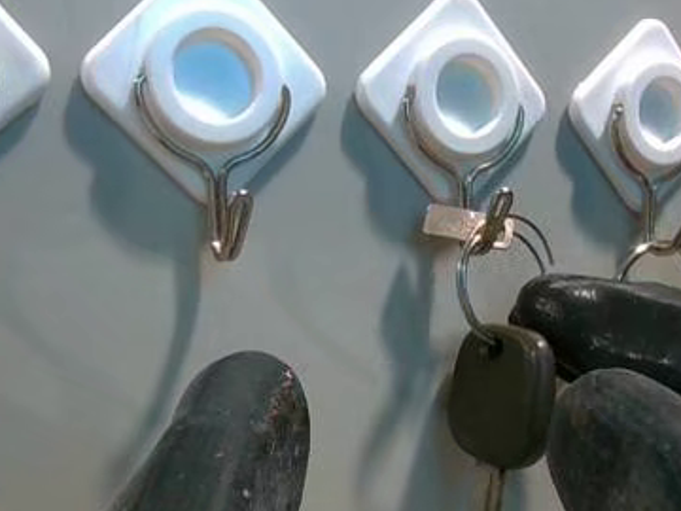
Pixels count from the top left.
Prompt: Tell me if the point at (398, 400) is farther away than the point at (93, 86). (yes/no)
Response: yes

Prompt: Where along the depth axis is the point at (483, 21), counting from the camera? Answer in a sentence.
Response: From the viewpoint of this photo, the point at (483, 21) is 0.187 metres away.

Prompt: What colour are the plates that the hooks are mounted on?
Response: White.

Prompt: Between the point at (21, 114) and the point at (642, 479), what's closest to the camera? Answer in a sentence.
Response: Of the point at (21, 114) and the point at (642, 479), the lower depth value goes to the point at (642, 479).

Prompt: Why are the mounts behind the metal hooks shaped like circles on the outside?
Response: They aren't; their outer shape is a diamond.

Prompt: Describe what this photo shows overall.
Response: Several hooks on white diamond-shaped mounts are fixed in a row to a flat surface. A key hangs by a ring from one of them, and dark, rounded gripper fingers reach in from the bottom and right of the view.

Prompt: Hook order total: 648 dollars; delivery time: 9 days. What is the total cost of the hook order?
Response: The hook order costs 648 dollars in total.

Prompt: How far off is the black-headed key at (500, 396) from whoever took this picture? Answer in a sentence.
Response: The black-headed key at (500, 396) is at a depth of 0.169 metres.

